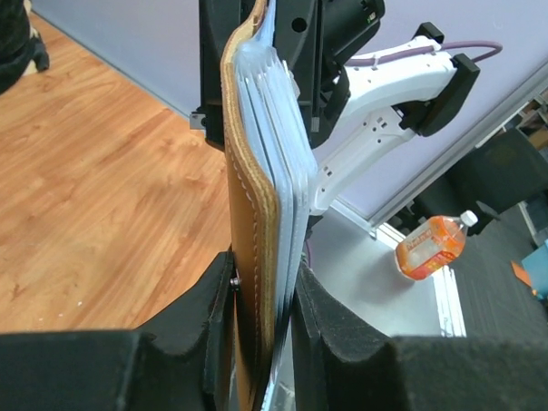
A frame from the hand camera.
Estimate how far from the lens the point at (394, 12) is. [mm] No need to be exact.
733
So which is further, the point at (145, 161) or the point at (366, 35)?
point at (145, 161)
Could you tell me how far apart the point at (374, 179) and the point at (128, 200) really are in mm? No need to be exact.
577
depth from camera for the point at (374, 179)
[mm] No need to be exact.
951
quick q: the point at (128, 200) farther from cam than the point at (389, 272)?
No
